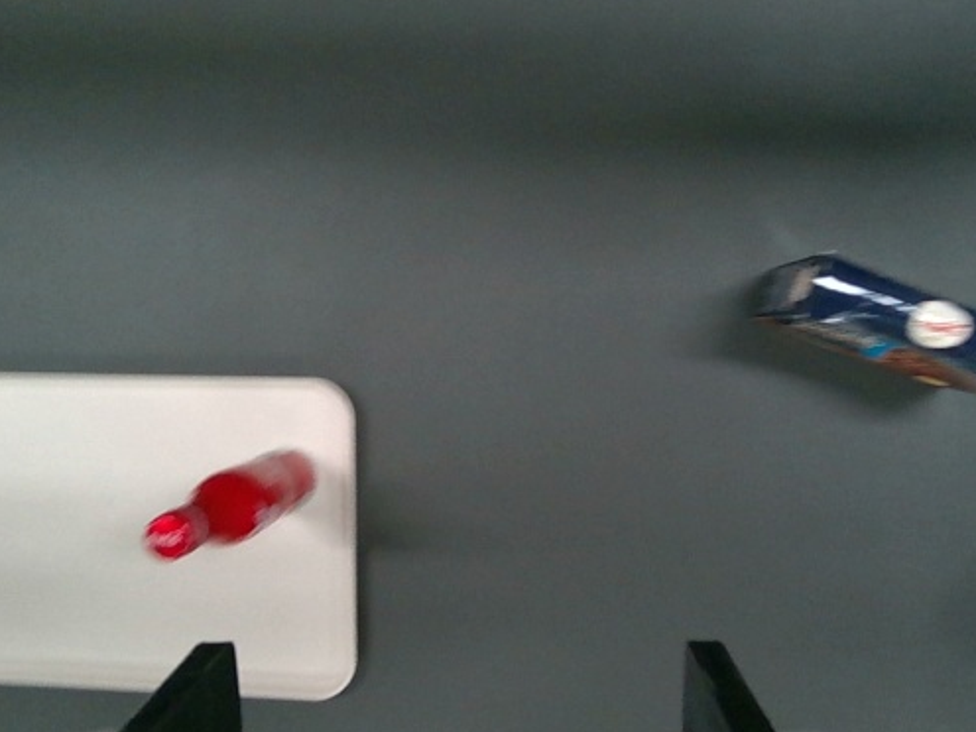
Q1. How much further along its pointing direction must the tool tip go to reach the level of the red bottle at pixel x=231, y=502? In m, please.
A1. 0.333

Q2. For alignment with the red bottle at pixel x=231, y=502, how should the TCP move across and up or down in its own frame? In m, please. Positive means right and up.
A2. [-0.168, -0.059]

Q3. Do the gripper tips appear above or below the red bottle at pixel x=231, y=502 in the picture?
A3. below

